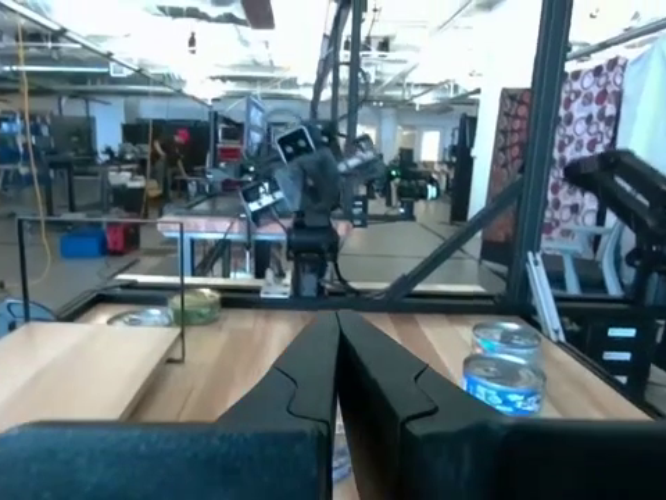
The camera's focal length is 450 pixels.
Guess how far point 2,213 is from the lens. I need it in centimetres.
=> roughly 459.4 cm
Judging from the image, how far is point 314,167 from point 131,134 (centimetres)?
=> roughly 443.9 cm
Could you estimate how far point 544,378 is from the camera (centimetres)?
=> roughly 50.2 cm
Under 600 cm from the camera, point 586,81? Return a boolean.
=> true
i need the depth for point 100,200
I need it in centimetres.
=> roughly 430.8 cm
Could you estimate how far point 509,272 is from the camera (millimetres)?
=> roughly 794 mm
